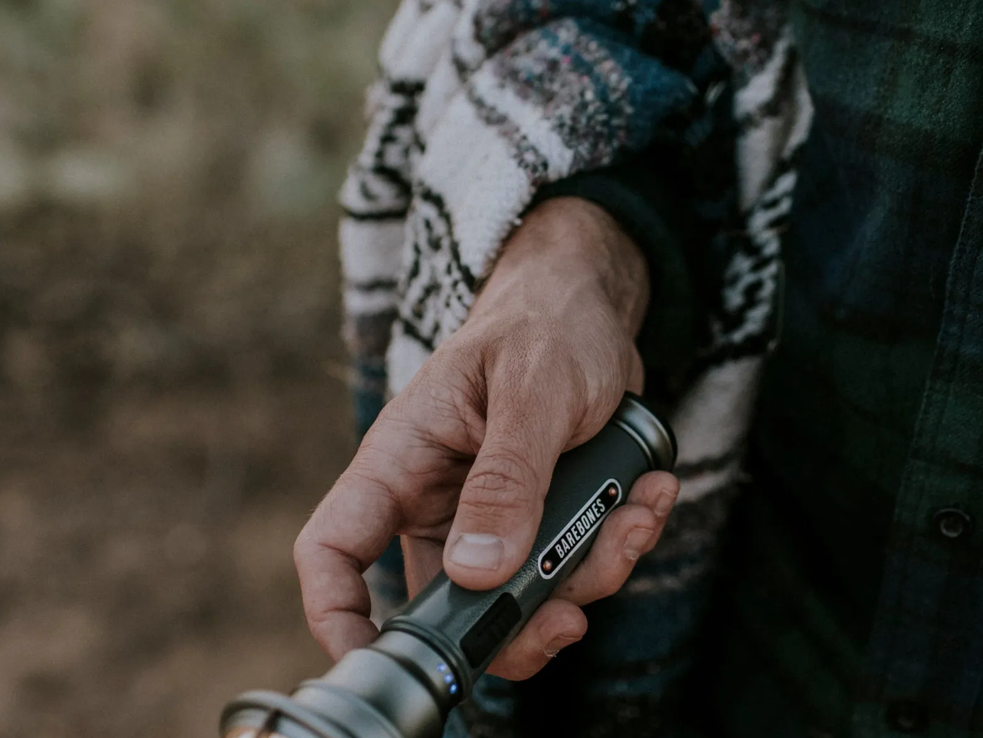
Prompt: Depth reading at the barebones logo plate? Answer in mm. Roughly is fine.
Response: around 569 mm

